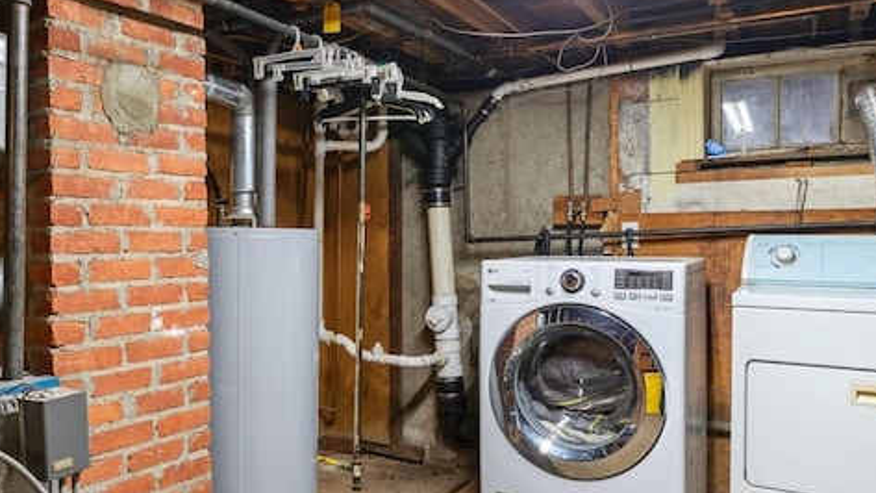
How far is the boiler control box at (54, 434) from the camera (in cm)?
141.9
